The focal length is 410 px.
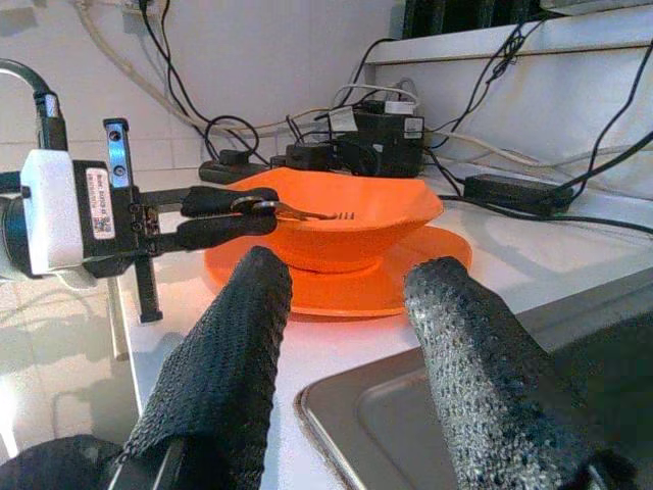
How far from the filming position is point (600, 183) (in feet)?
1.660

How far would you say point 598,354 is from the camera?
28.0cm

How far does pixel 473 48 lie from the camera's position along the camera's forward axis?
0.629 metres

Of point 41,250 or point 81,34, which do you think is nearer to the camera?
point 41,250

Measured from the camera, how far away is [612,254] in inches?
16.06

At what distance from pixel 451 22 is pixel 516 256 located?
20.68 inches

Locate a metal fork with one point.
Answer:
(307, 214)

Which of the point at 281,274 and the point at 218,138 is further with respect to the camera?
the point at 218,138

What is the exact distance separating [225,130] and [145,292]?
0.589 metres

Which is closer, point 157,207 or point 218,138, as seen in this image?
point 157,207

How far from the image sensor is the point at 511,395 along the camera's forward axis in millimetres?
62

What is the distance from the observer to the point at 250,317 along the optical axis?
75 millimetres

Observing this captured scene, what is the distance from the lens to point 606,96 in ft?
1.598

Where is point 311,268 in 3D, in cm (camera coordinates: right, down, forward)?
(-1.1, 2.3, 31.8)

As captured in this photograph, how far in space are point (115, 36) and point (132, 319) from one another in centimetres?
58.2

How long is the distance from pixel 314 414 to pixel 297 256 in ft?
0.447

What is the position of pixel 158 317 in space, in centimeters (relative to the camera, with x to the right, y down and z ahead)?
(-10.3, 4.8, 25.0)

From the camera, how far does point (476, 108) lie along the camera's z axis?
2.156 feet
